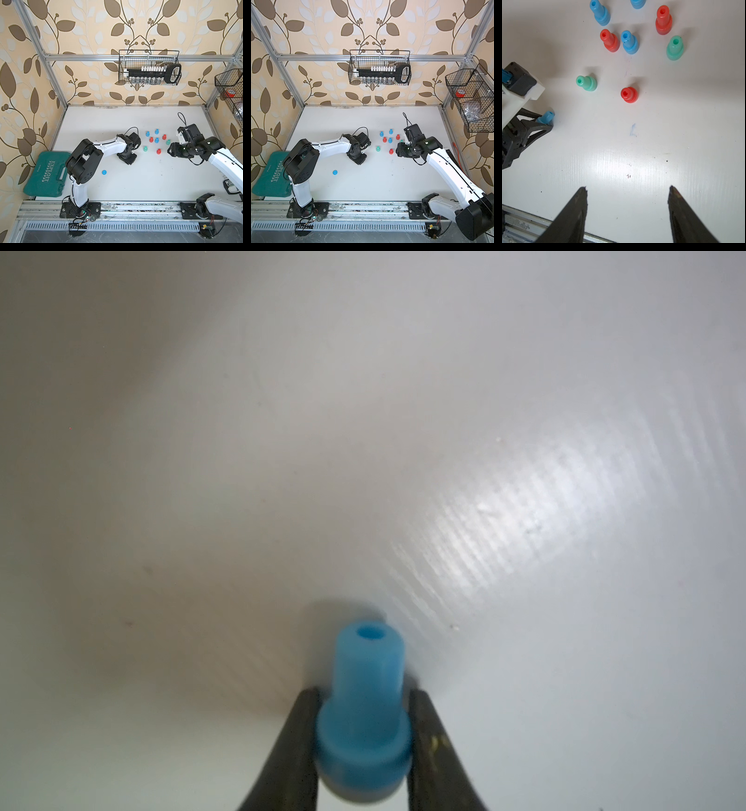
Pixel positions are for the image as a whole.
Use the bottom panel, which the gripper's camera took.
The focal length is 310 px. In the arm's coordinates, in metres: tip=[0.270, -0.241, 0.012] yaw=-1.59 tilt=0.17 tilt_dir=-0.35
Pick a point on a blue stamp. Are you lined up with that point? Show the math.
Blue stamp: pixel (361, 730)
Going straight down, the gripper lands at: (362, 706)
Offset right in the picture: about -0.001 m
Offset up in the picture: about 0.012 m, ignoring height (the point only appears below the landing spot because of the viewpoint)
Picture right, in the arm's axes = (cos(yaw), sin(yaw)) = (cos(-1.59), sin(-1.59)) = (-0.019, -1.000)
Picture up, in the arm's axes = (-sin(yaw), cos(yaw)) = (1.000, -0.019)
Move = offset right * picture right + offset up * picture up = -0.001 * (-0.019, -1.000) + 0.012 * (1.000, -0.019) = (0.012, 0.001) m
Goal = tip + move = (0.270, -0.241) + (0.012, 0.001) = (0.282, -0.240) m
Length of the move = sqrt(0.012^2 + 0.001^2) = 0.012 m
Lined up (within 0.02 m)? 0.012 < 0.02, so yes
